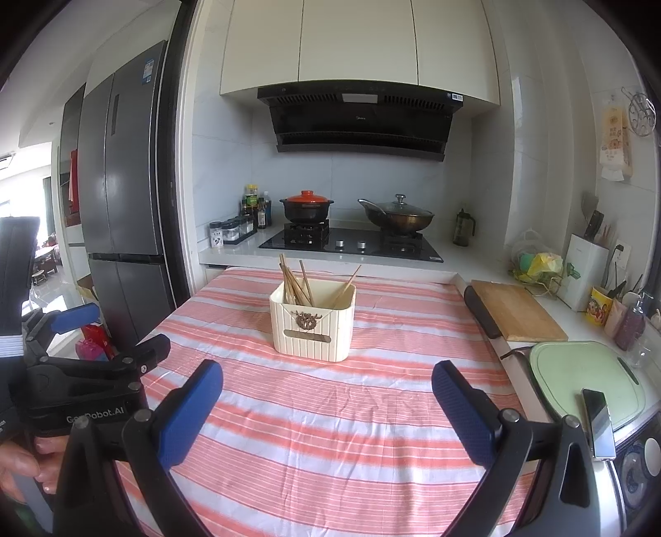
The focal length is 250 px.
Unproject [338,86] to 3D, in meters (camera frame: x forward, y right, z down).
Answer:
(0.811, 0.049, -0.823)

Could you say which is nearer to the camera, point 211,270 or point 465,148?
point 211,270

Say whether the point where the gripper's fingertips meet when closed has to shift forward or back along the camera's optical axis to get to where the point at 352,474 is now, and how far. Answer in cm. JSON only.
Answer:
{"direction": "forward", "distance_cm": 15.5}

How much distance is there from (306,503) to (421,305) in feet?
2.056

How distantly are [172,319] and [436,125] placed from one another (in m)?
1.343

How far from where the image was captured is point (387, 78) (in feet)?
2.474

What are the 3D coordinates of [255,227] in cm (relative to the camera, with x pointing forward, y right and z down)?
(130.3, -37.9, -31.3)

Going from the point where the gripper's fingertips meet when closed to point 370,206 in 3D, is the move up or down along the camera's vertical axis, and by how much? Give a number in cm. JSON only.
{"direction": "up", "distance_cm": 32.1}

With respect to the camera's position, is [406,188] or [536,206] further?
[406,188]

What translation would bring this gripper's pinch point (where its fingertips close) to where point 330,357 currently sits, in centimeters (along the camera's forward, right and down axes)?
(37.6, 0.8, 11.0)

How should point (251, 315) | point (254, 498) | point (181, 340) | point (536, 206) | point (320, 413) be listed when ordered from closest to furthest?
point (254, 498), point (320, 413), point (181, 340), point (251, 315), point (536, 206)

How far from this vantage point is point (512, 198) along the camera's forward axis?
0.763 meters

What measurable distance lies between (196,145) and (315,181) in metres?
0.708

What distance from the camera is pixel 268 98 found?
892mm

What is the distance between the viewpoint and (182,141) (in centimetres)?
73.3

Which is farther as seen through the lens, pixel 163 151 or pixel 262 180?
pixel 262 180

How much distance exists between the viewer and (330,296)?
1.899 ft

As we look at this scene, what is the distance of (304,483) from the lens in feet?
0.881

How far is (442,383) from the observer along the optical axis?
0.353ft

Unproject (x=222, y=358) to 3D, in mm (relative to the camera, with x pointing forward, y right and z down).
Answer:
(499, -223, 157)

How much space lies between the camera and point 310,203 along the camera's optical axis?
1.072 m

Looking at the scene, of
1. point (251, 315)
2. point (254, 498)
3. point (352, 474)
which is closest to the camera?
point (254, 498)

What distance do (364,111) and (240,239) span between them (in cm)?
85.5

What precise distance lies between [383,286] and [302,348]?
43.1 cm

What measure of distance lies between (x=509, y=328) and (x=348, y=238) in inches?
33.15

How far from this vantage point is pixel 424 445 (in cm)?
31.8

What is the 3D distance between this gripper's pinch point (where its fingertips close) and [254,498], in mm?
283
